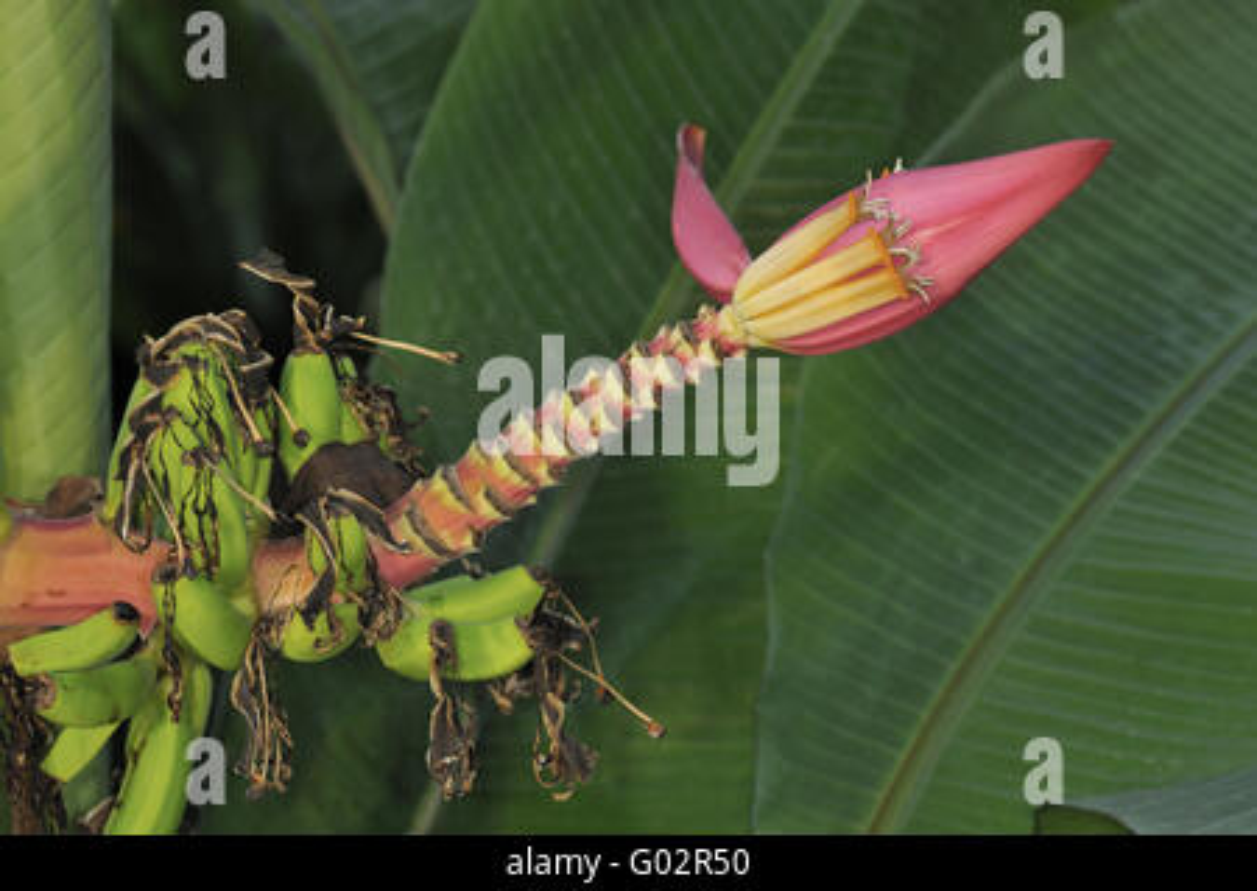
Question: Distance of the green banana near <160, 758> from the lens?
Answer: 77.6 centimeters from the camera.

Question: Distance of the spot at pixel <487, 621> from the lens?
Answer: 75.4 centimeters from the camera.

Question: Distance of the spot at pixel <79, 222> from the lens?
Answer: 76.4 centimeters from the camera.

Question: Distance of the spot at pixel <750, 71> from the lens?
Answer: 92.9 centimeters from the camera.

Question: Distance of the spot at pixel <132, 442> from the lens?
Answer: 71.7 centimeters from the camera.

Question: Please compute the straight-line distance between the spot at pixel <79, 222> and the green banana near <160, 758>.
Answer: Close to 20.4 centimeters.

